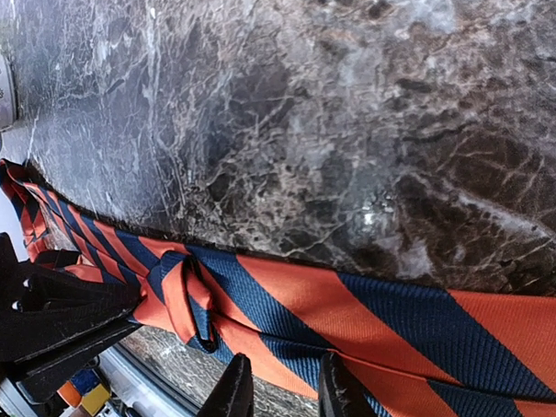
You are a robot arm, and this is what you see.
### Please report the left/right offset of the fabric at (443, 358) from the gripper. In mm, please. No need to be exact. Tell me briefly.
Should be 40 millimeters right.

